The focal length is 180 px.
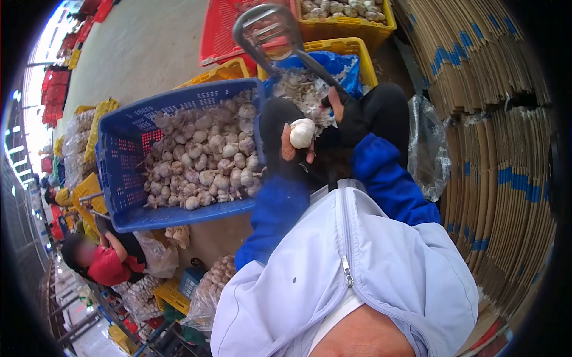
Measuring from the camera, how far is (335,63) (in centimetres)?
43.4

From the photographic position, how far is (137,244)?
92.8cm

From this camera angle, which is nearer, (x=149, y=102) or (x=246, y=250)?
(x=246, y=250)

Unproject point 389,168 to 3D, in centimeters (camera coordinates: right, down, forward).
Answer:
(19.8, -1.5, 29.8)

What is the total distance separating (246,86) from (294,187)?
0.375 meters

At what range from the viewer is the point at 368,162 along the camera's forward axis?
0.310 meters

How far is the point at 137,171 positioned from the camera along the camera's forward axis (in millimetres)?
586

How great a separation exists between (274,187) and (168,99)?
1.479 feet

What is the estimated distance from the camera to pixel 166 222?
1.515ft

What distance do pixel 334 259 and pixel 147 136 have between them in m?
0.865

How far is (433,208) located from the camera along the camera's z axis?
259mm

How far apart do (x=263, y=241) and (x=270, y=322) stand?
211 mm

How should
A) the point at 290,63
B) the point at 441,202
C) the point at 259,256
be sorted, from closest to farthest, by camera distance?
the point at 259,256, the point at 290,63, the point at 441,202

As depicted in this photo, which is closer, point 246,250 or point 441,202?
point 246,250

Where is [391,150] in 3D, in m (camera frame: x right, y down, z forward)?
(0.210, -0.052, 0.306)

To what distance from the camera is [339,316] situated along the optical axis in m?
0.151

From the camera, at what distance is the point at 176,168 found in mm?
584

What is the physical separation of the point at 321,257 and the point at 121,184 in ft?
2.148

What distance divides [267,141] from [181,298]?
1638 millimetres

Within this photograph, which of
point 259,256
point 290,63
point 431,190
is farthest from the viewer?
point 290,63

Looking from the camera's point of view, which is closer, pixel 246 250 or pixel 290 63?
pixel 246 250

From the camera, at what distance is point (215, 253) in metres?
1.176

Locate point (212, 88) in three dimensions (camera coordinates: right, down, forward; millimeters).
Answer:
(-217, -273, 488)
